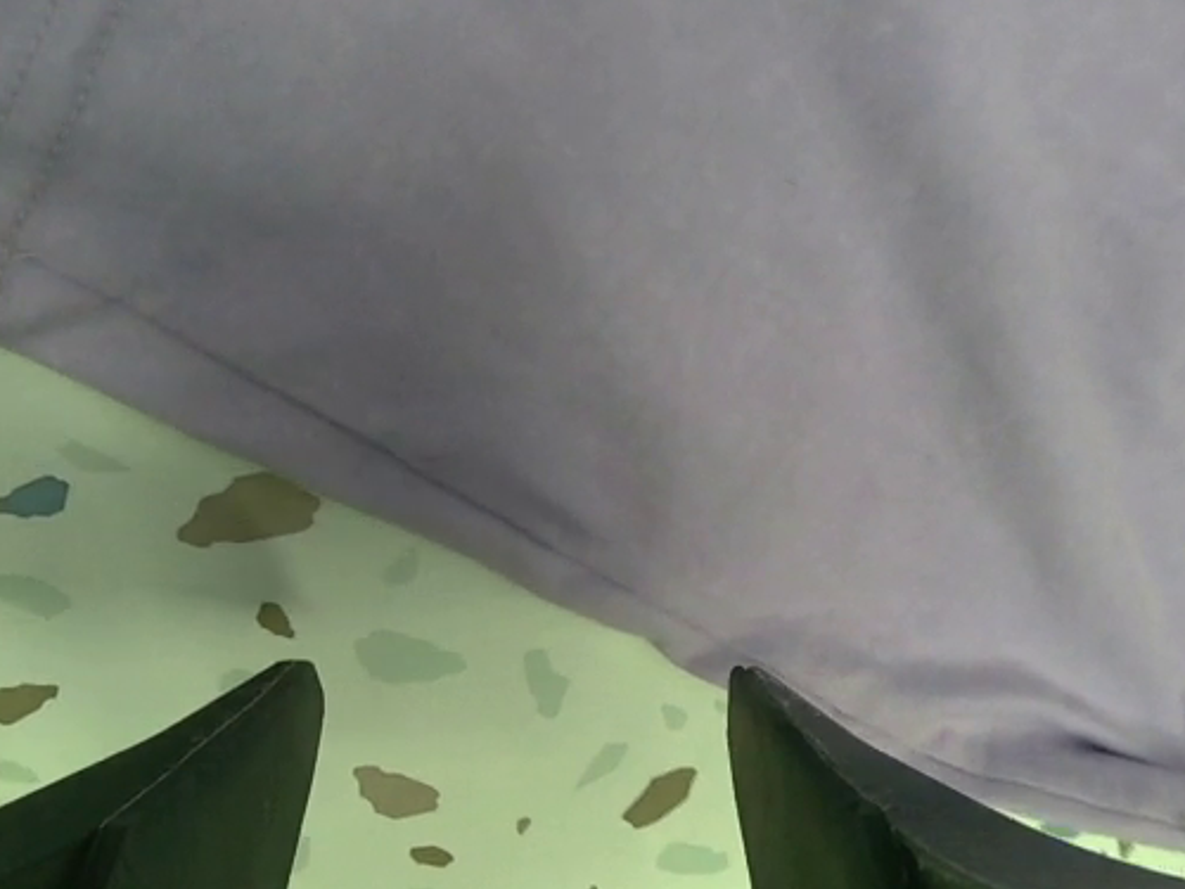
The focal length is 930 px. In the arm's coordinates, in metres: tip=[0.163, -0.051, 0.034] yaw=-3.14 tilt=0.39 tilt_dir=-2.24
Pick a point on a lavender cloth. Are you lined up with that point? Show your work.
Lavender cloth: pixel (833, 316)
Spot straight below the gripper: (490, 593)
Error right in the picture ~ 0.060 m
Error up in the picture ~ 0.048 m
Picture right, in the arm's axes = (cos(yaw), sin(yaw)) = (cos(-3.14), sin(-3.14)) = (-1.000, -0.002)
Picture up, in the arm's axes = (-sin(yaw), cos(yaw)) = (0.002, -1.000)
Move = error right * picture right + error up * picture up = 0.060 * (-1.000, -0.002) + 0.048 * (0.002, -1.000) = (-0.060, -0.048) m
New position = tip + move = (0.163, -0.051) + (-0.060, -0.048) = (0.103, -0.099) m
Distance to move = sqrt((-0.060)**2 + (-0.048)**2) = 0.077 m
Lined up (within 0.02 m)? 0.077 >= 0.02, so no
